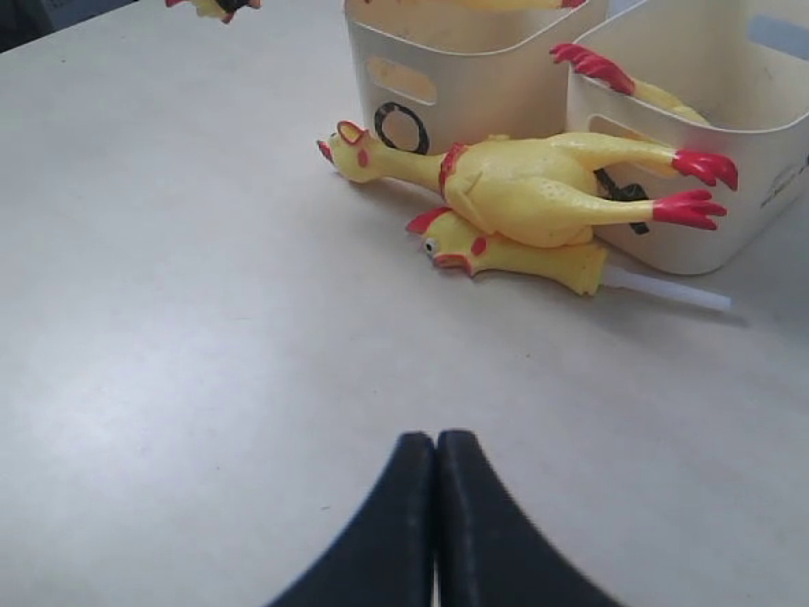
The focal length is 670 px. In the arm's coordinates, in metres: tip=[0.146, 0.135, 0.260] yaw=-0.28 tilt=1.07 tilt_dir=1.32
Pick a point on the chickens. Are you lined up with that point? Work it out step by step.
Chickens: pixel (548, 184)
Going straight down, the gripper lands: below the image
Offset right in the image ~ 0.074 m
Offset up in the image ~ 0.323 m
Image right, in the arm's axes = (cos(yaw), sin(yaw)) = (cos(-0.28), sin(-0.28)) = (0.961, -0.276)
Image up, in the arm's axes = (-sin(yaw), cos(yaw)) = (0.276, 0.961)
Move = offset right * image right + offset up * image up = 0.074 * (0.961, -0.276) + 0.323 * (0.276, 0.961) = (0.160, 0.290) m
New position = tip + move = (0.146, 0.135) + (0.160, 0.290) = (0.306, 0.425) m
Distance to move = sqrt(0.160**2 + 0.290**2) = 0.331 m
Lined up (within 0.02 m)? 0.331 >= 0.02, so no
